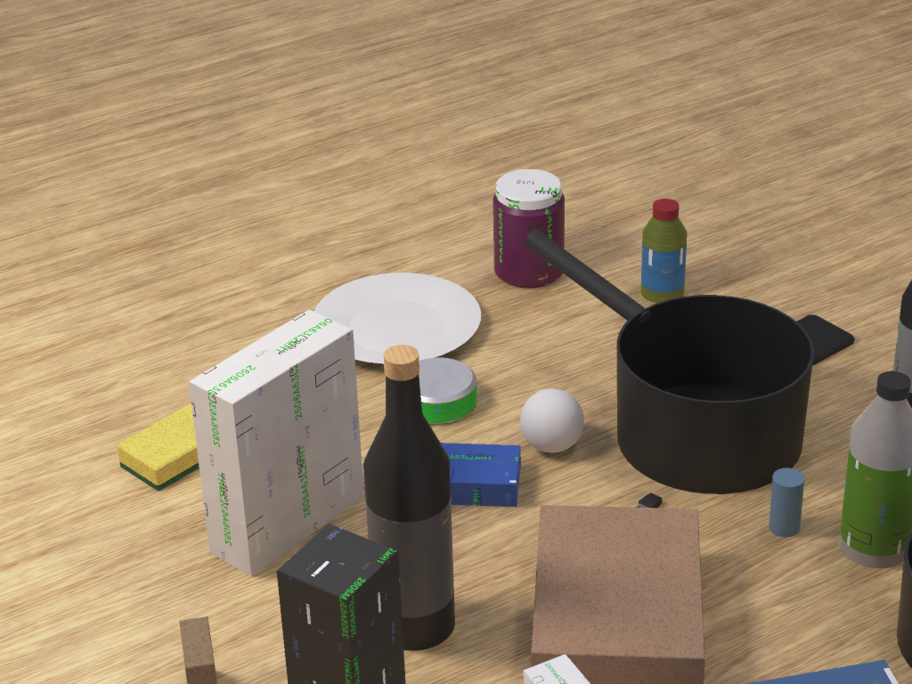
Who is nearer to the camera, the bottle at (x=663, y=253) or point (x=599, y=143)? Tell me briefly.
The bottle at (x=663, y=253) is closer to the camera.
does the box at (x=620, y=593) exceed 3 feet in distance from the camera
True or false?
True.
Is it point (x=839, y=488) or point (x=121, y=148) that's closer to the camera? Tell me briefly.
It's point (x=839, y=488).
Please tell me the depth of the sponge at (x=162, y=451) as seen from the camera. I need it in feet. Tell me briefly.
It's 6.5 feet away.
